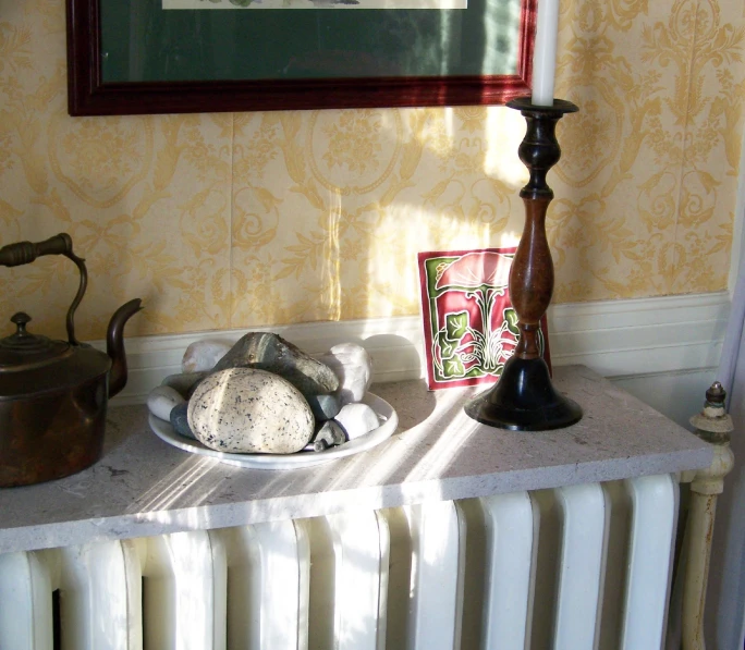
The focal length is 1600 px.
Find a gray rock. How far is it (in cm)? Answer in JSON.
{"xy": [280, 363], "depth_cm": 166.1}
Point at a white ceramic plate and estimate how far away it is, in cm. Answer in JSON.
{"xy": [289, 458], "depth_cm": 161.3}
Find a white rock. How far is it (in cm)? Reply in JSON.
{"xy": [249, 413], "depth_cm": 159.3}
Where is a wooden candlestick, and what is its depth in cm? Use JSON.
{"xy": [530, 293], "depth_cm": 173.8}
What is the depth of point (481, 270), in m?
1.862
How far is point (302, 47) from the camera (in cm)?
172.5
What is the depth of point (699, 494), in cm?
188.8
